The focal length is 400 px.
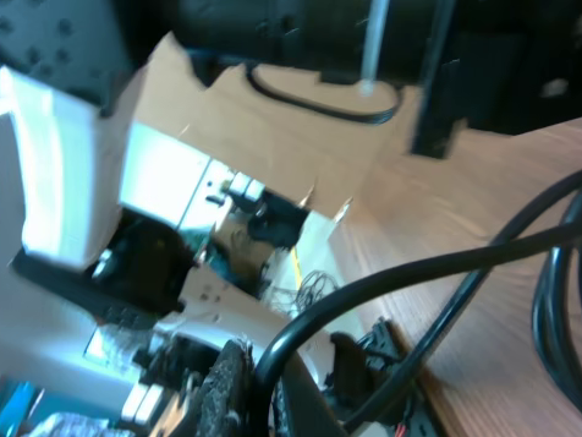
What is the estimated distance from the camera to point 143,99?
864 mm

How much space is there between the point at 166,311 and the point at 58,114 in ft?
0.665

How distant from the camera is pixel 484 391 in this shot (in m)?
0.449

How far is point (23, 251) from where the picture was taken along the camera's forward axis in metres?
0.296

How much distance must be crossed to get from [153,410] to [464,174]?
5.754 feet

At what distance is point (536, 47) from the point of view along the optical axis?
0.116 metres

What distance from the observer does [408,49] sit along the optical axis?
12.9cm

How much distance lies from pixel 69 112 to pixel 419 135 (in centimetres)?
15.9

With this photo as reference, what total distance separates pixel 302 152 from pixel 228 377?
0.887 meters

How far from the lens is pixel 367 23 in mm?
132

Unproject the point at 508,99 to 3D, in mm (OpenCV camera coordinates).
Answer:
(69, -38, 129)

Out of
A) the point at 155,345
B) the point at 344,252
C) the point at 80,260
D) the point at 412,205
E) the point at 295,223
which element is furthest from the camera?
the point at 295,223

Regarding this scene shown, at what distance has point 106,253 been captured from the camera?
32.4 centimetres

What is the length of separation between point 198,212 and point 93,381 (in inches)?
82.03

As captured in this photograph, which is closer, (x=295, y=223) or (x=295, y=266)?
(x=295, y=266)

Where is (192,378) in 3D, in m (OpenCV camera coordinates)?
(-0.434, 0.704, 1.725)

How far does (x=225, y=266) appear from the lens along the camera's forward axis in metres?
3.855

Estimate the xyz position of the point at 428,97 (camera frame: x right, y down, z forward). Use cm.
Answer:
(4.1, -3.7, 12.1)

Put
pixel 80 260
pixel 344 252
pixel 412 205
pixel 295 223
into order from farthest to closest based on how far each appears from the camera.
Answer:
pixel 295 223, pixel 344 252, pixel 412 205, pixel 80 260

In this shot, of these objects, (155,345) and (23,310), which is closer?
(155,345)

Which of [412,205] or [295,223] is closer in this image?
[412,205]

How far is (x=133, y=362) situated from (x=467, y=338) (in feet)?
5.121

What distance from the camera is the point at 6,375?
3846 millimetres
